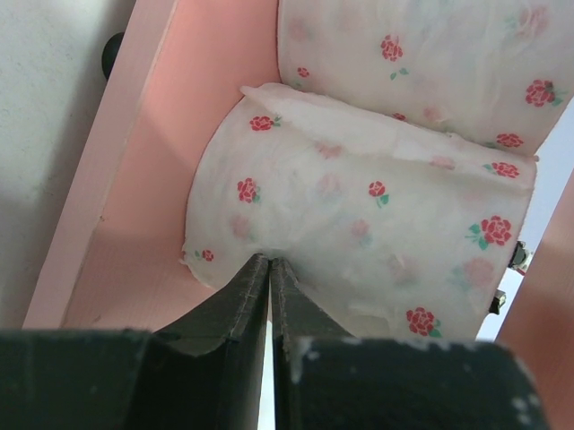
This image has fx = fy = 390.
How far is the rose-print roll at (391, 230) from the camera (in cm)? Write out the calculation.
Actual span ~ 11.5 cm
Endpoints: (197, 172), (506, 265)
Span in the image = sqrt((506 - 197)**2 + (265 - 172)**2) = 323 px
Depth = focal length * actual span / span in the image = 390 * 11.5 / 323 = 13.9 cm
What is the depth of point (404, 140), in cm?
13.7
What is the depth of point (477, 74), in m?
0.136
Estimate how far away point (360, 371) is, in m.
0.031
